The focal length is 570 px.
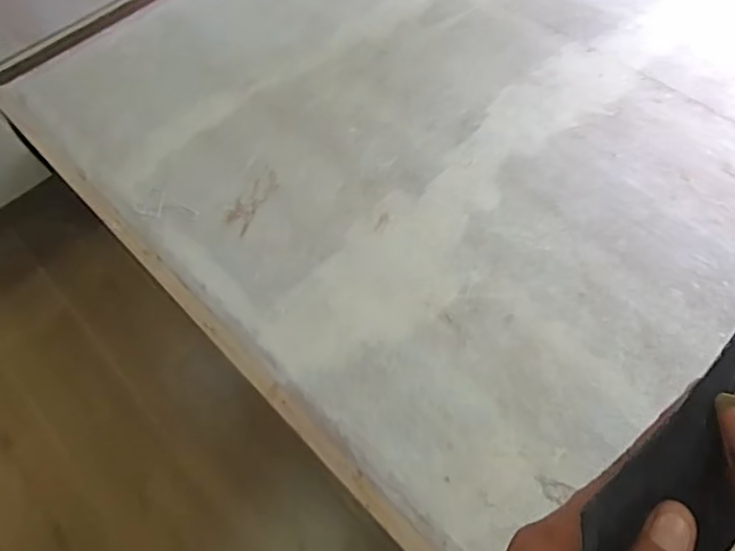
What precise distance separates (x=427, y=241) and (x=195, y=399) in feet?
3.00

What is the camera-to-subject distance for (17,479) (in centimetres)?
165.6

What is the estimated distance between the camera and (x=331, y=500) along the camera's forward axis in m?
1.56

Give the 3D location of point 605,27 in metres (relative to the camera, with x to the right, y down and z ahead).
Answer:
(0.709, -0.737, 1.573)

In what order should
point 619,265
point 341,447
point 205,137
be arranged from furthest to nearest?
1. point 205,137
2. point 619,265
3. point 341,447

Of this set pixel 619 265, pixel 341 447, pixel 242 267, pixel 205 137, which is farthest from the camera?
pixel 205 137

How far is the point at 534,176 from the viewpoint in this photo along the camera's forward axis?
1.36 meters

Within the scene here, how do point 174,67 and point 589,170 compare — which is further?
point 174,67

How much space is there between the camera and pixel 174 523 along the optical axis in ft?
5.33

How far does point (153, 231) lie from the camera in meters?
1.44

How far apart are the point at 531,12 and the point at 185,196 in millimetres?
1123

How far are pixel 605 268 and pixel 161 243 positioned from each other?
1.04m

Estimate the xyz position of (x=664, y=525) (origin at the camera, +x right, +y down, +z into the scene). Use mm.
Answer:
(105, 88, 197)

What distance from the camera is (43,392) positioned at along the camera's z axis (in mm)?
1748

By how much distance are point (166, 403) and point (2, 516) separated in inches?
16.81

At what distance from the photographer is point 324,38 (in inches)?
66.22

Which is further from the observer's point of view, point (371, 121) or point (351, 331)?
point (371, 121)

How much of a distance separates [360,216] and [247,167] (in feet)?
1.16

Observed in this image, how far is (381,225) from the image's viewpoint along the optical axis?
1345 mm

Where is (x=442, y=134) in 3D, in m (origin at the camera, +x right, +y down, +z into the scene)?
(0.195, -0.364, 1.440)

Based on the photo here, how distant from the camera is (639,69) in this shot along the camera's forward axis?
4.895ft

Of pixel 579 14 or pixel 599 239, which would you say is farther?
pixel 579 14

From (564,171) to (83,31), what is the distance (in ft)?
5.04
